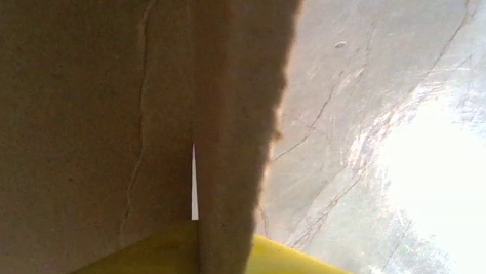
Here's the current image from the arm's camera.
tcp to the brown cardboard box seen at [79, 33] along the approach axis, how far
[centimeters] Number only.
1.3

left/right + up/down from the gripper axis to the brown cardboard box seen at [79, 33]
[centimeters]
left: 2.7 and up: 4.7

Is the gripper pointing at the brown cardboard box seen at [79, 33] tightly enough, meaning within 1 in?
No

